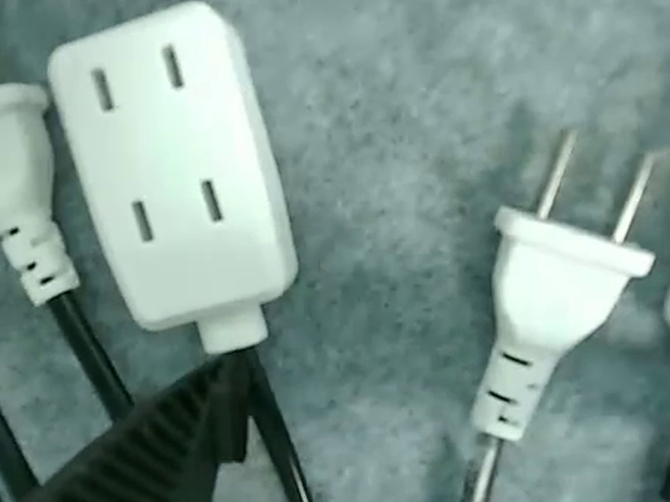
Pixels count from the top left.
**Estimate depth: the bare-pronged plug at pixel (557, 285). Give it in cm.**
It's 10.9 centimetres away.

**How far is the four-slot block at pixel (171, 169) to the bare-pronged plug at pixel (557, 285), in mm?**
Roughly 65 millimetres.

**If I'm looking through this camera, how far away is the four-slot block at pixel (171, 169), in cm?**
10.6 centimetres, roughly.

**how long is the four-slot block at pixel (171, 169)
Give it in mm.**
Looks like 57 millimetres.

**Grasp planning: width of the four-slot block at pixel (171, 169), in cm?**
3.1 centimetres

